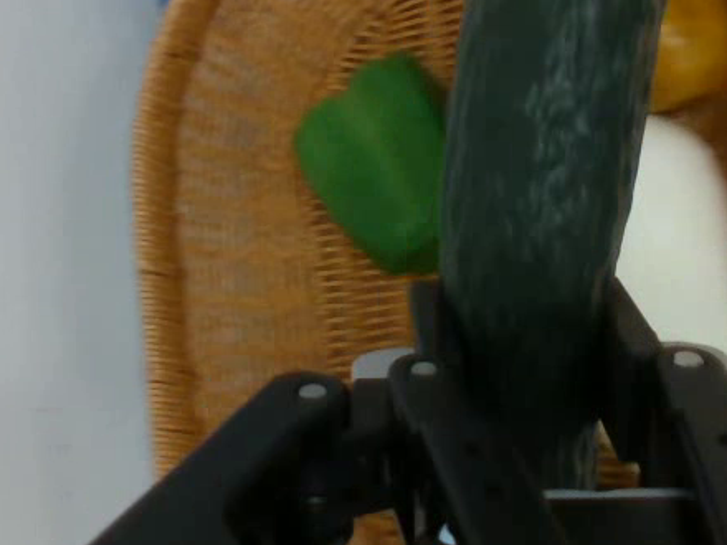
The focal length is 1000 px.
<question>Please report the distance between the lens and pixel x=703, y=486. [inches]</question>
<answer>~4.5 inches.</answer>
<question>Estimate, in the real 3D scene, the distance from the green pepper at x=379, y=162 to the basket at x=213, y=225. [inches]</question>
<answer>~4.1 inches.</answer>
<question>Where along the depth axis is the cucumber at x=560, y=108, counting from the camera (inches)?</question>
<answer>~6.0 inches.</answer>
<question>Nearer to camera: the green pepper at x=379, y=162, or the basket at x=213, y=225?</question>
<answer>The green pepper.</answer>
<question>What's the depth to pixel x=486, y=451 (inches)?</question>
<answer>~4.7 inches.</answer>
